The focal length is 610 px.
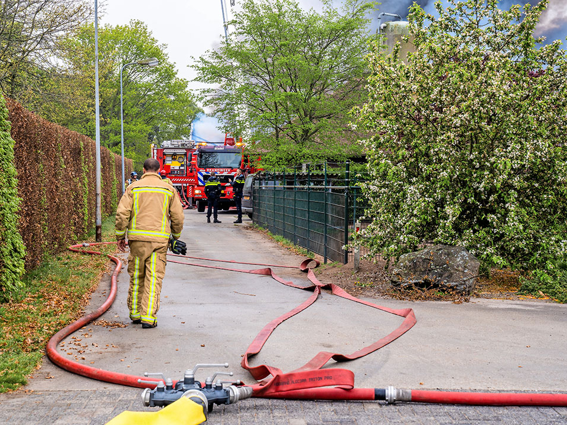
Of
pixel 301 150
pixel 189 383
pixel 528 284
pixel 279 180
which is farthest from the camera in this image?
pixel 301 150

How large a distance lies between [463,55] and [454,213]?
8.91 feet

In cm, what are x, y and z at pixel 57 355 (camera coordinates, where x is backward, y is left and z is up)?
(-518, 191, -121)

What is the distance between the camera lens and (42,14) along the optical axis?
72.6 feet

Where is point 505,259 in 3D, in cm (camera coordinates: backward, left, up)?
(-945, -340, -72)

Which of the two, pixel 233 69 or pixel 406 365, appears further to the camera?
pixel 233 69

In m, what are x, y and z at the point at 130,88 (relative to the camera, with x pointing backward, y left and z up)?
(-48.95, 12.24, 9.88)

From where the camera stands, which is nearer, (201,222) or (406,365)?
(406,365)

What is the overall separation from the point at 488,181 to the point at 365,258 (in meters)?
2.43

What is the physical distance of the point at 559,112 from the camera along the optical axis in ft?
31.2

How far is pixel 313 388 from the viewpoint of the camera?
4.28 metres

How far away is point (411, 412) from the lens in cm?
407

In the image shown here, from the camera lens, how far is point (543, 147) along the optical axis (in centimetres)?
896

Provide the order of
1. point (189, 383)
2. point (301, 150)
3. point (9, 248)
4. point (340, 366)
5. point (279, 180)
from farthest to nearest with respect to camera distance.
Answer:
point (301, 150)
point (279, 180)
point (9, 248)
point (340, 366)
point (189, 383)

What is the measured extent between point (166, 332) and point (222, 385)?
231cm

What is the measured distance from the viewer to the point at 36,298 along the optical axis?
303 inches

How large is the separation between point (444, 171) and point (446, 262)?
1425mm

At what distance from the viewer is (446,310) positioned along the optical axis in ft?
25.1

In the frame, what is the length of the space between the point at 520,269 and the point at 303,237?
6.27 metres

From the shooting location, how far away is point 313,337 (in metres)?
6.21

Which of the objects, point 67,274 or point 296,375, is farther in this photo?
point 67,274

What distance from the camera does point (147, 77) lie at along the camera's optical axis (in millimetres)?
49771

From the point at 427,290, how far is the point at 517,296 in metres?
1.29
